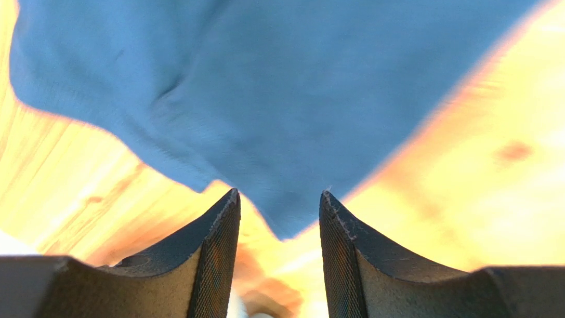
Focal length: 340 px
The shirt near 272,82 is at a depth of 17.3 cm.
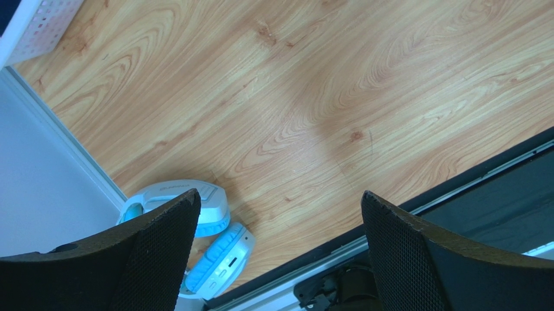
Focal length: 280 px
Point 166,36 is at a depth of 35.8 cm.
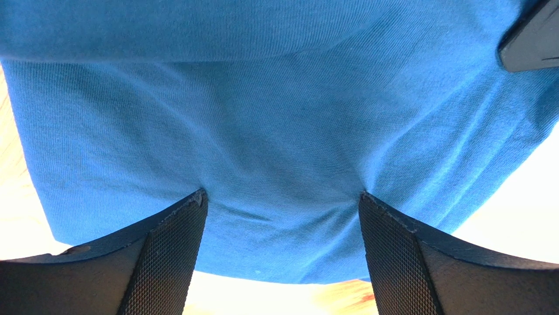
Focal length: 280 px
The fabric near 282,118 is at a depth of 13.5 cm.
